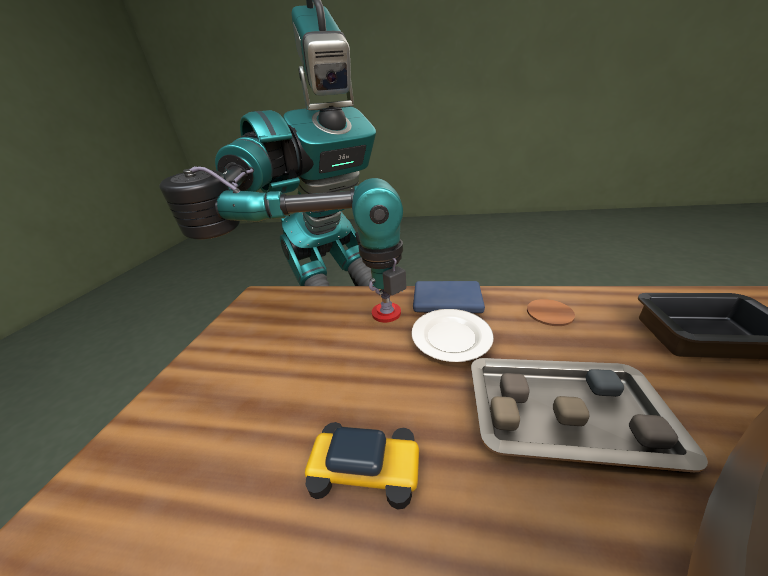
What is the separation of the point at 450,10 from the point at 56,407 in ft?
12.16

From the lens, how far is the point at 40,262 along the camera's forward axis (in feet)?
7.04

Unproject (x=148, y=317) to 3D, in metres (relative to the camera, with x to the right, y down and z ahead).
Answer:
(-1.623, 0.203, 2.026)

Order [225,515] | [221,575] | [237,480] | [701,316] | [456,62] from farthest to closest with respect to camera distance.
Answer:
[456,62], [701,316], [237,480], [225,515], [221,575]

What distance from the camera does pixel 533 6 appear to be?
7.705ft

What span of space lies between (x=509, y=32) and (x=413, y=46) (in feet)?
2.62

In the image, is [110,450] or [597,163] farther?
[597,163]

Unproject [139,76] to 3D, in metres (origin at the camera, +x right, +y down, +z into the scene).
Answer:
(-2.384, -2.062, 2.867)

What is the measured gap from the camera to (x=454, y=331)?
53.2cm

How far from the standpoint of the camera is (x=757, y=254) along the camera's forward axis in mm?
2032

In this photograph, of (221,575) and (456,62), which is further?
(456,62)

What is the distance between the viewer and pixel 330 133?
740mm

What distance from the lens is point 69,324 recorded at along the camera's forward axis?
80.25 inches

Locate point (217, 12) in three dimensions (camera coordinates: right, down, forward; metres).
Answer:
(-1.505, -2.490, 2.658)

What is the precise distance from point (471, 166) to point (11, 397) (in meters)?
3.66

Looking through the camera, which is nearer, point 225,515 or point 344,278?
point 225,515

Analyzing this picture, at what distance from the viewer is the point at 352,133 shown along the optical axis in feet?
2.51

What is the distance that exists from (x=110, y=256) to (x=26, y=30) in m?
1.63

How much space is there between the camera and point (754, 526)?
17.3 cm

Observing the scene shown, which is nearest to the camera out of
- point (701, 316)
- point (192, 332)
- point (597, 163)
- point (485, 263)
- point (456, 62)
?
point (701, 316)

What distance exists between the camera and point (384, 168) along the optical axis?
315.4cm

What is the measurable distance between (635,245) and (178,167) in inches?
177.64

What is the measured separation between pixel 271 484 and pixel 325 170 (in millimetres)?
702
